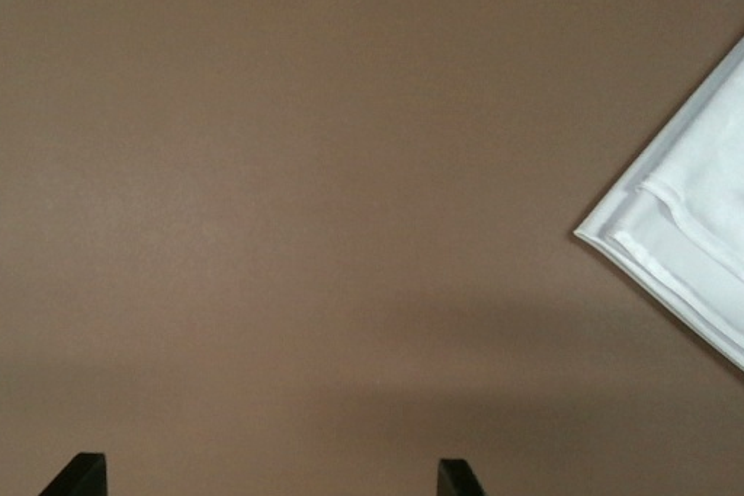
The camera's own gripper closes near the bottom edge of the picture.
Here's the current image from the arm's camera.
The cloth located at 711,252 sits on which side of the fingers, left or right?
right
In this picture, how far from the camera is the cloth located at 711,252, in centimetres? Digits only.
36.1
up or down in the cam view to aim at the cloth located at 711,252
up
